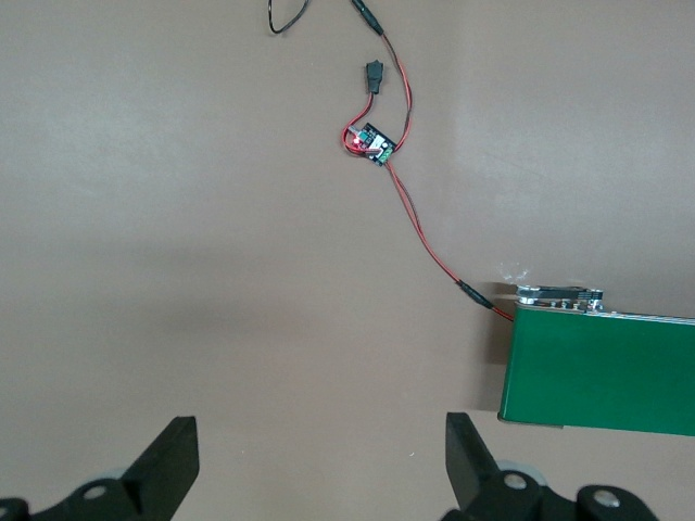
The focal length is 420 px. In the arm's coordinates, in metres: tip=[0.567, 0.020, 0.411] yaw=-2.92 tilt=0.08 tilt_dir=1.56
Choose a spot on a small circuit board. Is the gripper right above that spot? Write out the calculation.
Small circuit board: at (370, 138)
Spot straight below the gripper: (349, 260)
Error right in the image ~ 0.031 m
Error up in the image ~ 0.160 m
Image right, in the arm's axes = (cos(yaw), sin(yaw)) = (cos(-2.92), sin(-2.92)) = (-0.976, -0.220)
Image up, in the arm's axes = (-sin(yaw), cos(yaw)) = (0.220, -0.976)
Move = error right * image right + error up * image up = 0.031 * (-0.976, -0.220) + 0.160 * (0.220, -0.976) = (0.005, -0.163) m
Target = tip + move = (0.567, 0.020) + (0.005, -0.163) = (0.572, -0.143) m
Length of the move = sqrt(0.005**2 + (-0.163)**2) = 0.163 m
Lined up (within 0.02 m)? 0.163 >= 0.02, so no
